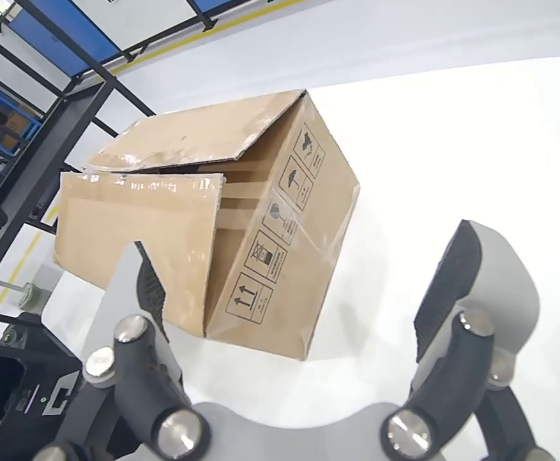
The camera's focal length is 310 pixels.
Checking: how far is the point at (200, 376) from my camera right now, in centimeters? About 42.2 cm.
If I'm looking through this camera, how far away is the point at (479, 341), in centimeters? About 6.8 cm.
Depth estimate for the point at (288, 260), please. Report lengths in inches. About 12.1 in.
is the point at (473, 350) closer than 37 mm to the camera No.
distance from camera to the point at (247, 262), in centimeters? About 26.5 cm.
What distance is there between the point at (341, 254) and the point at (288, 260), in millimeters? About 103 mm.
